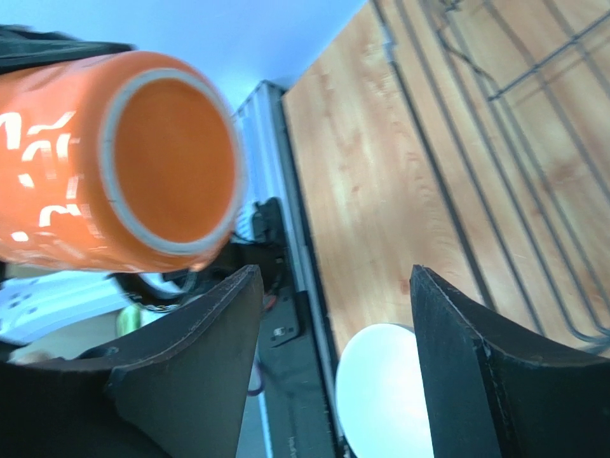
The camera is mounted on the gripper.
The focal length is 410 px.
- foreground pick, the mug located at (88, 157) vs point (537, 94): The mug located at (88, 157).
- point (311, 284)-point (425, 74) closer to camera: Point (425, 74).
- point (438, 128) camera range: 38.8 centimetres.
- dist point (556, 116) to the mug located at (88, 157): 31.7 centimetres.
